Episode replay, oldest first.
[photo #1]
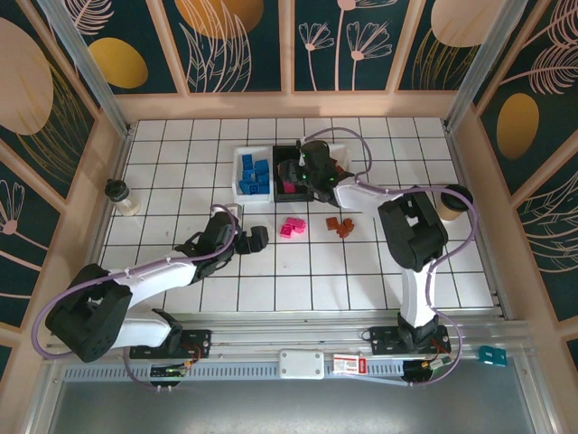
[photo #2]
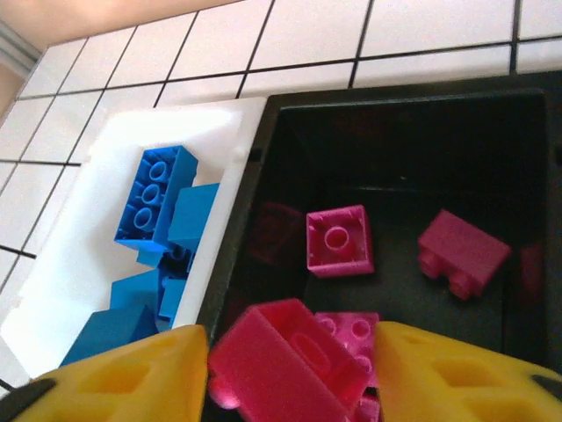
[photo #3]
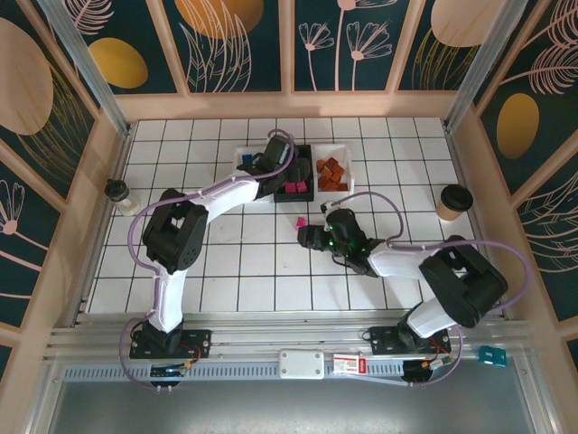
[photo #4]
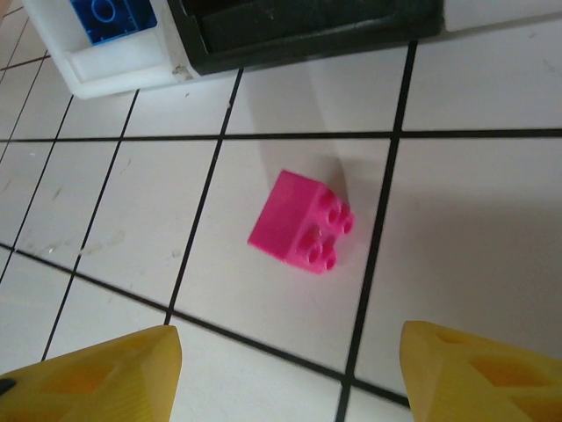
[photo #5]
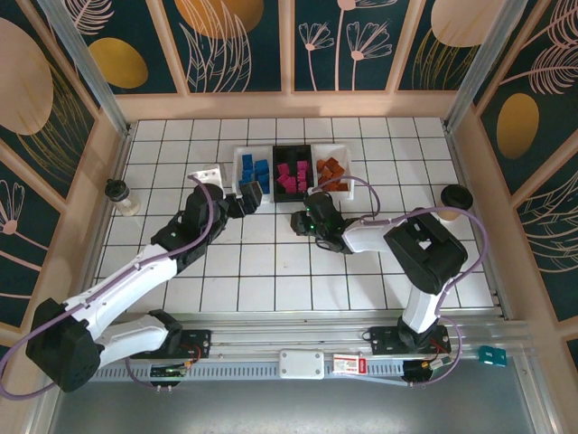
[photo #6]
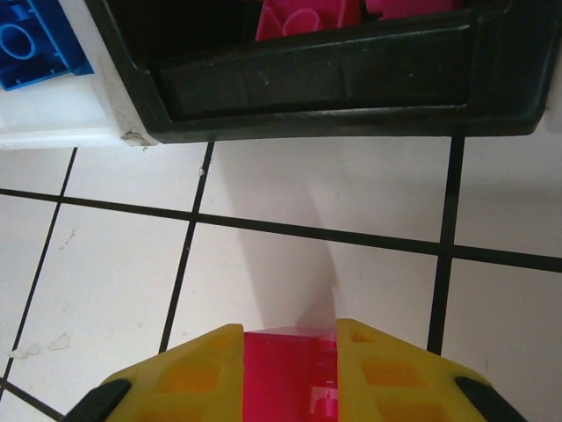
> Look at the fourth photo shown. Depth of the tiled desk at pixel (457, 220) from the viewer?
approx. 126 millimeters
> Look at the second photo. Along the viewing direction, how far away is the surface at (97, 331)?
approx. 179 millimeters
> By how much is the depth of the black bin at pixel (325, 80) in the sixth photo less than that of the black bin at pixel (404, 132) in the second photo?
59 millimeters
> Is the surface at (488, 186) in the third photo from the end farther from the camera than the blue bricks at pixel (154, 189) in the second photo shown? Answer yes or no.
no
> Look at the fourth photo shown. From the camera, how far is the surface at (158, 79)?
approx. 200 millimeters
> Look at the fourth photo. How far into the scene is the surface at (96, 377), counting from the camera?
approx. 70 millimeters
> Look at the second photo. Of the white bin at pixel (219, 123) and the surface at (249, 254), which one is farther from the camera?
the white bin at pixel (219, 123)
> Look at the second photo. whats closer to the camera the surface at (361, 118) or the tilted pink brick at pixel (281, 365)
the tilted pink brick at pixel (281, 365)
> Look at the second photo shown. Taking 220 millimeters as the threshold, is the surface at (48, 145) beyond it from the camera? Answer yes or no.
yes
